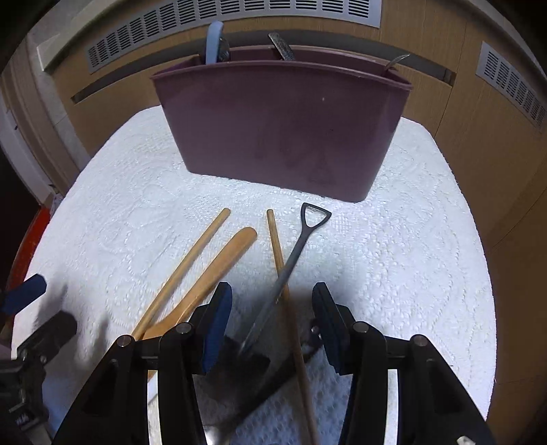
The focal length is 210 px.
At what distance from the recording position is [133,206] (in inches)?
6.85

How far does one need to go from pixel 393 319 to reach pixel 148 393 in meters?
0.168

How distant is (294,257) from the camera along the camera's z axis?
0.463 feet

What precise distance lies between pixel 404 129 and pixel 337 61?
185mm

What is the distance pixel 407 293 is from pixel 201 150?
0.197 metres

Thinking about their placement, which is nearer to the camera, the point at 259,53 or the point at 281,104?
the point at 281,104

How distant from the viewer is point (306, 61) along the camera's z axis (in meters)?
0.136

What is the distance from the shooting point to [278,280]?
5.21 inches

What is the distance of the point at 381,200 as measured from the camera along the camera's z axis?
167 millimetres

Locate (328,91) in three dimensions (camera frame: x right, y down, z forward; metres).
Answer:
(0.031, -0.079, 0.096)

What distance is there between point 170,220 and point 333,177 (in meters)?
0.136

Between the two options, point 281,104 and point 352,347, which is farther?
point 281,104

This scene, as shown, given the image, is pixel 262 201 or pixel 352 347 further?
pixel 262 201

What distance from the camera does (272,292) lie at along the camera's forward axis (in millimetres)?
128

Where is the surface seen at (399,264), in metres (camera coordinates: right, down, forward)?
(0.093, 0.023, 0.134)

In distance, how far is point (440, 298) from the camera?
11.5 cm

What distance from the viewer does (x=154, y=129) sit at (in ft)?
0.859
